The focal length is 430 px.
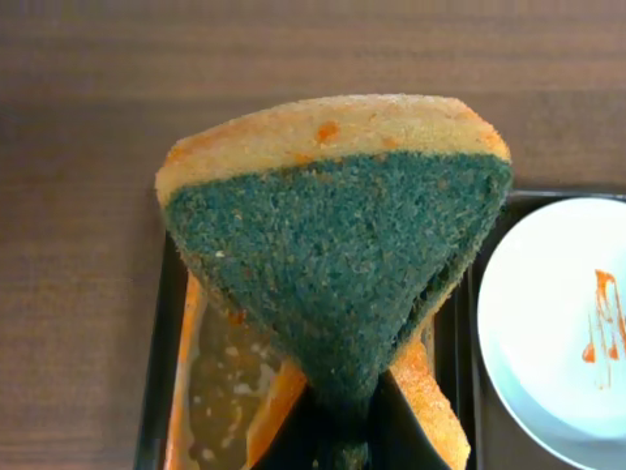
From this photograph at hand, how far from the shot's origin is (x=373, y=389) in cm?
7.6

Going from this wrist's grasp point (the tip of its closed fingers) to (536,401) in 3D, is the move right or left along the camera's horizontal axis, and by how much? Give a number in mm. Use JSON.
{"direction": "right", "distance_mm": 146}

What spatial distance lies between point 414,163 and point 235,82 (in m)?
0.323

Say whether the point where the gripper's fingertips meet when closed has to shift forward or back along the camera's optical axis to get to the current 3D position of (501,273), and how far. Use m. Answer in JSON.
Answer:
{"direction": "forward", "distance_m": 0.200}

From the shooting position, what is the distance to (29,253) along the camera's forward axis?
1.073 ft

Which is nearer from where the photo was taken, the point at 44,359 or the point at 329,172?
the point at 329,172

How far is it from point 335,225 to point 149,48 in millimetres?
368

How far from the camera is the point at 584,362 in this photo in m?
0.282

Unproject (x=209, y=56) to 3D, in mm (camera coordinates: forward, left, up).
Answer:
(364, 86, 149)

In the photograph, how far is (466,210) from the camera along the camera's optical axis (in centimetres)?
6.9

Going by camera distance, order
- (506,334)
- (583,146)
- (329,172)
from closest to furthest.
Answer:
1. (329,172)
2. (506,334)
3. (583,146)

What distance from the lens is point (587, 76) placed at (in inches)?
13.50

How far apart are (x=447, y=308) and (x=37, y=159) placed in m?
0.332

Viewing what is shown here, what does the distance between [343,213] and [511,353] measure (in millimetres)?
272

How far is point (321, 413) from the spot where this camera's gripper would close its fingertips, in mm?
24

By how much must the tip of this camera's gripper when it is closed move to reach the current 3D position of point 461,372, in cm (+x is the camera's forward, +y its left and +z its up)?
(18.8, -9.4, -6.1)

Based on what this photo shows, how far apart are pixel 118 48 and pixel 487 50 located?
31.4 cm

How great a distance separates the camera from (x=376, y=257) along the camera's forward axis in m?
0.069

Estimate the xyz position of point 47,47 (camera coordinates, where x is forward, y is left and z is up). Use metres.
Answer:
(0.374, 0.220, 0.156)

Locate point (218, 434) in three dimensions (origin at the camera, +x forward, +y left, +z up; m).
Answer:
(0.284, 0.061, -0.131)

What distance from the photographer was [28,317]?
0.315 metres

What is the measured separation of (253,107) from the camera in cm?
35.0

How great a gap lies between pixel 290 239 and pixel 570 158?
1.117 feet

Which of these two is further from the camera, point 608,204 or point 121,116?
point 121,116

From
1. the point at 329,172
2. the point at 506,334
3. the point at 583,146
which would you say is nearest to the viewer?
the point at 329,172

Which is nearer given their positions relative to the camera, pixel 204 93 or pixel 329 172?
pixel 329 172

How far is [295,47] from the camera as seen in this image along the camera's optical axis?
14.27 inches
